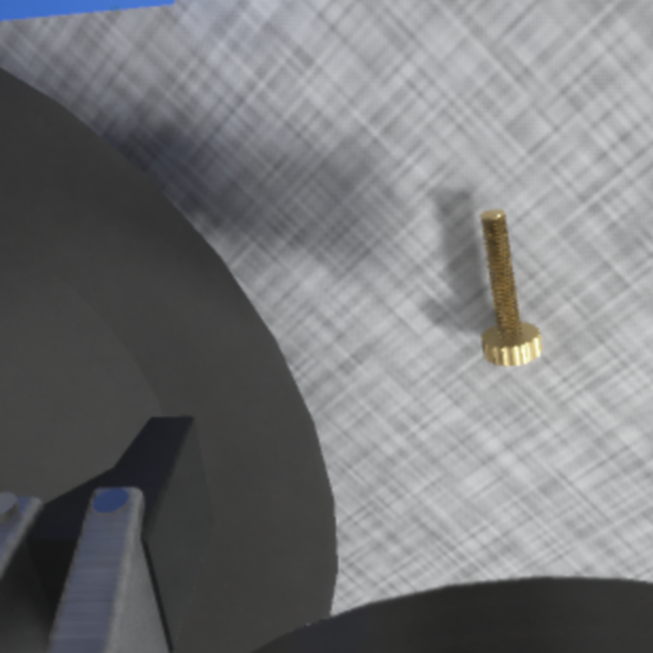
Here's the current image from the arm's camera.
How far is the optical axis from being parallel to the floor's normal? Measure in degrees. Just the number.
32

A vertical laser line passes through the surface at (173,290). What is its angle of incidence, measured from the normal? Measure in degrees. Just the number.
24

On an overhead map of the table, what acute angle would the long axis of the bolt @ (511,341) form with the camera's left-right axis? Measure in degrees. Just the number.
77

